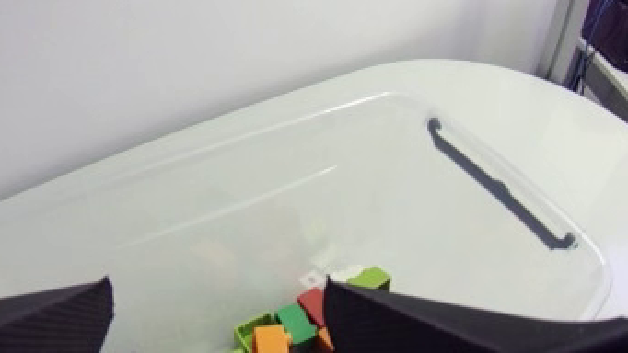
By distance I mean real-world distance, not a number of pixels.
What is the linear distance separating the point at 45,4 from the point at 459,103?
0.598 meters

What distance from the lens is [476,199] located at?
25.4 cm

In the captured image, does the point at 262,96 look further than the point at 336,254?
Yes

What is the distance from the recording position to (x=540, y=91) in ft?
2.483

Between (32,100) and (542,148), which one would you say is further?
(542,148)

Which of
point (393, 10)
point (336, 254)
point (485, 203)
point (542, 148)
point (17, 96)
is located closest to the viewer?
point (485, 203)

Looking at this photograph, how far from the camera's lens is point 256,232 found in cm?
25.5

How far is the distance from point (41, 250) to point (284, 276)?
17.2cm

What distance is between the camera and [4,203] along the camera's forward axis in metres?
0.377

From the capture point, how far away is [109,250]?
196mm

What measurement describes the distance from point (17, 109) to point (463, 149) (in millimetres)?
416

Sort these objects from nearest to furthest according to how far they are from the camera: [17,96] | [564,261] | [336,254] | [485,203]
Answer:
[564,261] → [485,203] → [336,254] → [17,96]

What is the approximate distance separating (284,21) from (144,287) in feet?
1.413

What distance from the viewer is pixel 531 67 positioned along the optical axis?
141.6 cm

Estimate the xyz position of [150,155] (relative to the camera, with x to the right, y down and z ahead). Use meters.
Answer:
(-0.194, -0.026, 0.469)

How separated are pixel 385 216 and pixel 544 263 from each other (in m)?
0.130

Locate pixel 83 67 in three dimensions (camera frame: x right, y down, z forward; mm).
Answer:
(-240, -120, 384)

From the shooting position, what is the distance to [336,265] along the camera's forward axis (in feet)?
1.073

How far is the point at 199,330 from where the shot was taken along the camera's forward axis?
10.88 inches

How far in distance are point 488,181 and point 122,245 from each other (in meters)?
0.216

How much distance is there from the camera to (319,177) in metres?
0.264

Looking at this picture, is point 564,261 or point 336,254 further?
point 336,254

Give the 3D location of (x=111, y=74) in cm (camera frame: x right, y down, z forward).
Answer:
(-22.0, -11.6, 41.4)
